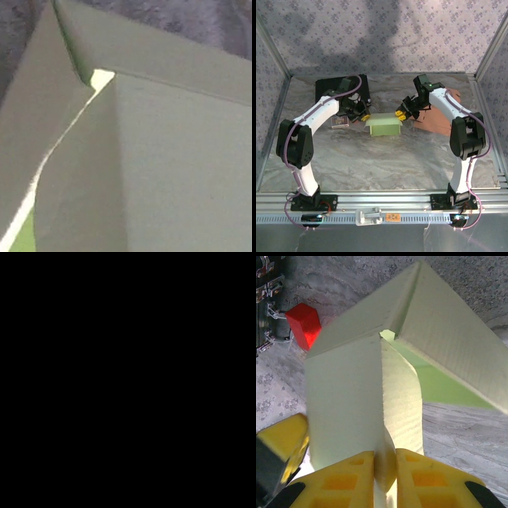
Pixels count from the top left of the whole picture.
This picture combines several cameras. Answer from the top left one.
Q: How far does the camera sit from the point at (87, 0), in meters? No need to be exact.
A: around 0.19 meters
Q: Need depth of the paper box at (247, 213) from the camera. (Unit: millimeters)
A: around 120 millimeters
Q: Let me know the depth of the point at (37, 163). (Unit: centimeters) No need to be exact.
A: around 13 centimeters
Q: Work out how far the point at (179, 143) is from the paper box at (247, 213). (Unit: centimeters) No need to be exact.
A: around 3 centimeters
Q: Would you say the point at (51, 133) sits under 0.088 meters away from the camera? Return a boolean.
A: false
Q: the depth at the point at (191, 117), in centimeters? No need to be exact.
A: around 12 centimeters
